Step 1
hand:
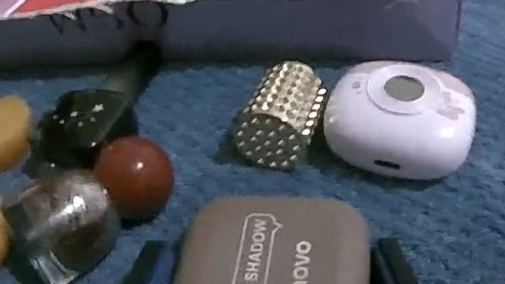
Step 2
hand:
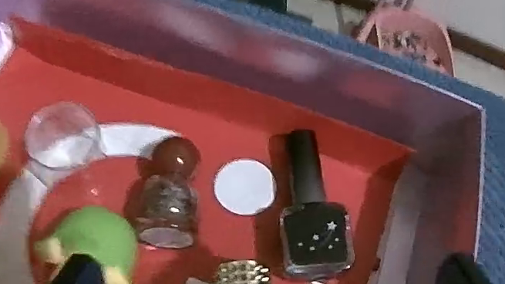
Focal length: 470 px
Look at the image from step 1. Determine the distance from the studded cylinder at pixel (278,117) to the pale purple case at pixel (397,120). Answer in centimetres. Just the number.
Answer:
3.7
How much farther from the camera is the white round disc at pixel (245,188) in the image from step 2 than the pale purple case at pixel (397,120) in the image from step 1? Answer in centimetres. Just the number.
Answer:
10.7
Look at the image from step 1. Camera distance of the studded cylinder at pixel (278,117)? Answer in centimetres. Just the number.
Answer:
14.8
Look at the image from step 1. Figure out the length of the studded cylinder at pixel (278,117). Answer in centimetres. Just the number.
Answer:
3.9
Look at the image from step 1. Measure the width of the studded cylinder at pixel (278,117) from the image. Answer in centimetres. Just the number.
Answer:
2.3
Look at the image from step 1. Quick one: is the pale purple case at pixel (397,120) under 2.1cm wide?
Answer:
Nope
